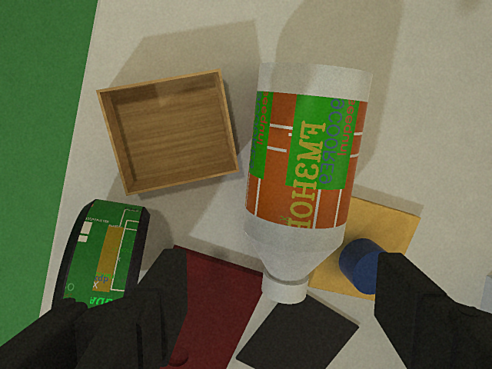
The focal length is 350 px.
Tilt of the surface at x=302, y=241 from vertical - 80°
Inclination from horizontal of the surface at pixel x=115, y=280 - 29°
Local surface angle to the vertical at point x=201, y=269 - 90°
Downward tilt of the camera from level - 72°
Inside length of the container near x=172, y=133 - 6 cm
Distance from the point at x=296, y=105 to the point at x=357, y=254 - 13 cm
